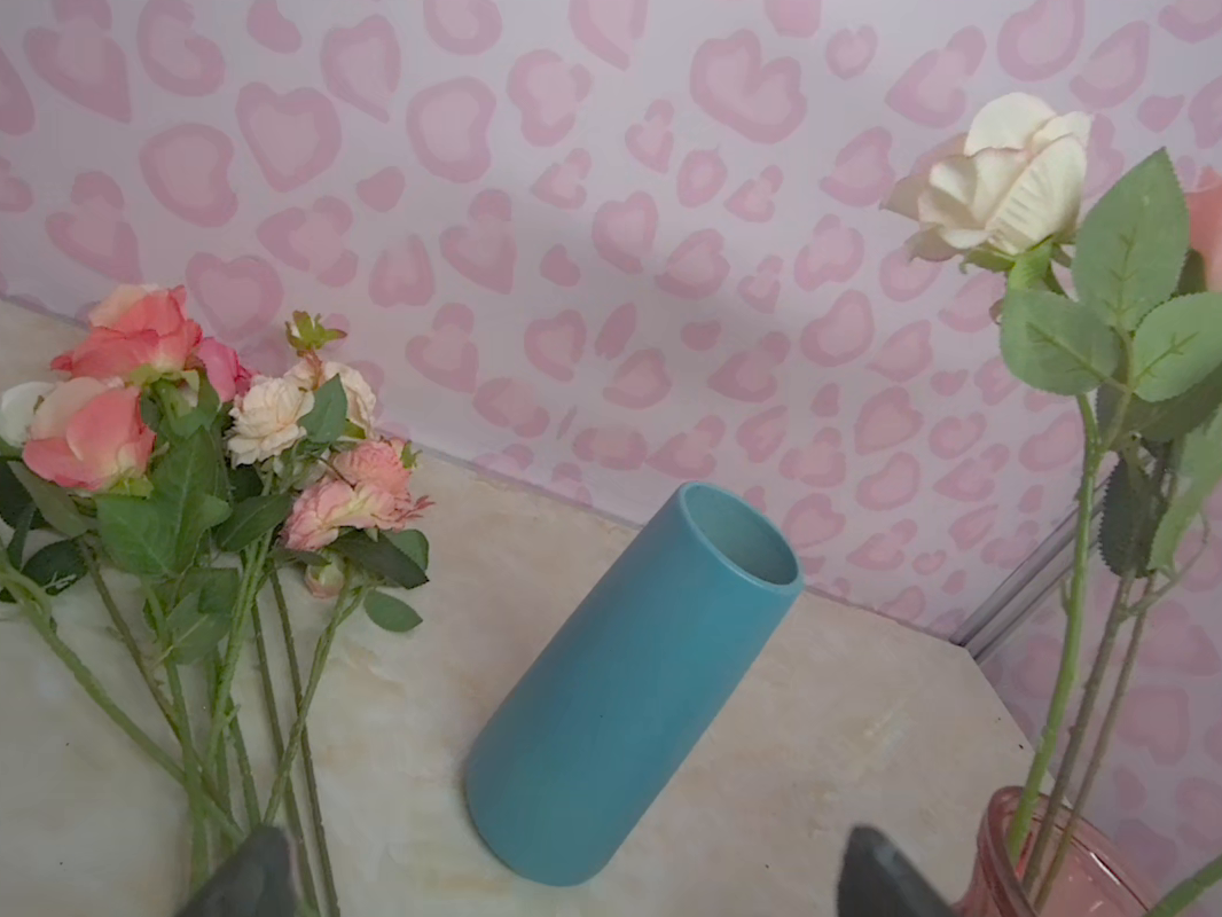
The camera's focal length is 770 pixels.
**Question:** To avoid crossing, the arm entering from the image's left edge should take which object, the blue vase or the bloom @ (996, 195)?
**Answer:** the blue vase

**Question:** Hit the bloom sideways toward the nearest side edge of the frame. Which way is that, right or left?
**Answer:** right

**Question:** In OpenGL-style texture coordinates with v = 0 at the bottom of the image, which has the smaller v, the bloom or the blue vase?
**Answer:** the blue vase

